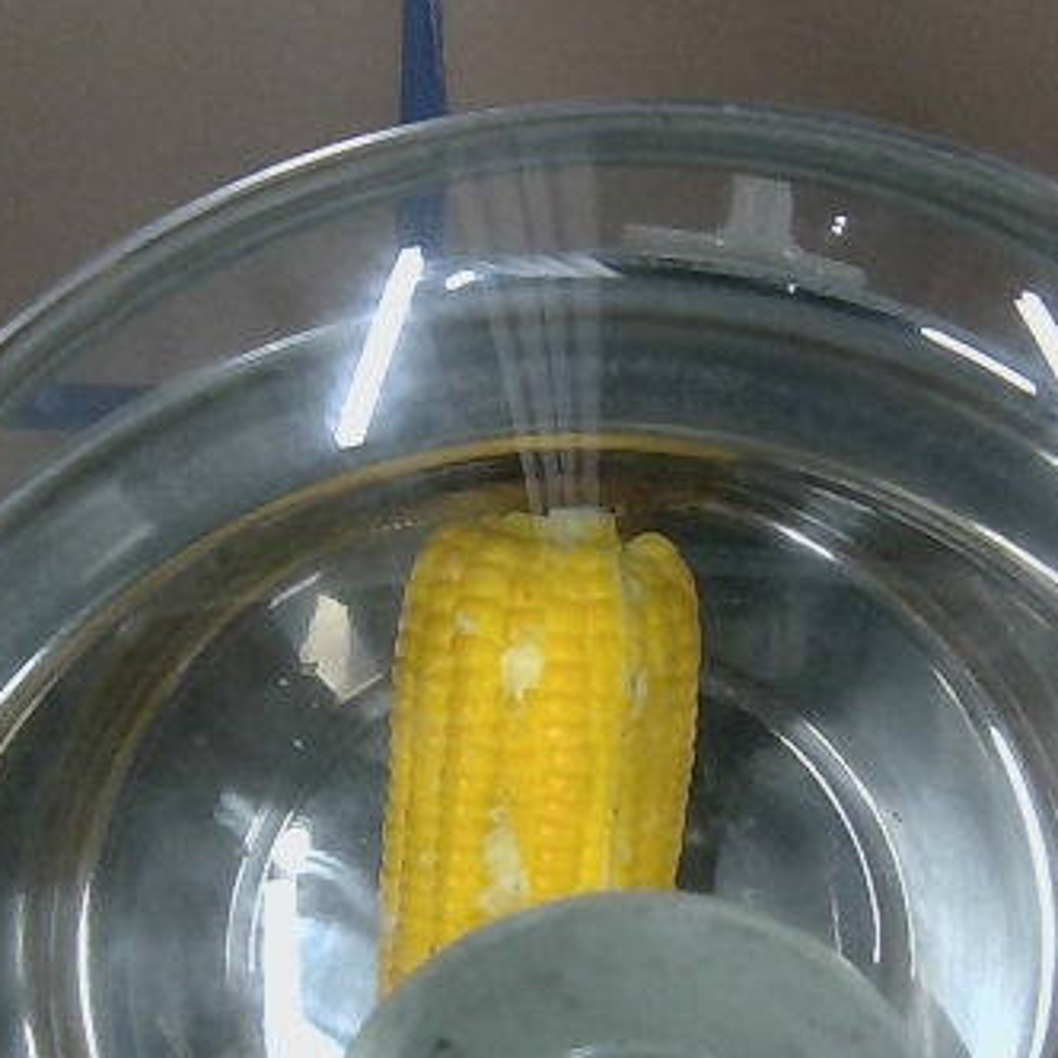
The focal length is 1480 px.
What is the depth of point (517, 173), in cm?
18.9
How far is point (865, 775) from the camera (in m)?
0.297
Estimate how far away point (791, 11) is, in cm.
30.6
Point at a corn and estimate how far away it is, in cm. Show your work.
Pixel: (543, 673)
Endpoints: (393, 742), (689, 763)
Apparent size = √((689 − 393)² + (763 − 742)²) = 297 px
Actual size ≈ 4.9 cm
Depth = focal length × actual size ÷ apparent size = 1480 × 4.9 ÷ 297 = 24.4 cm
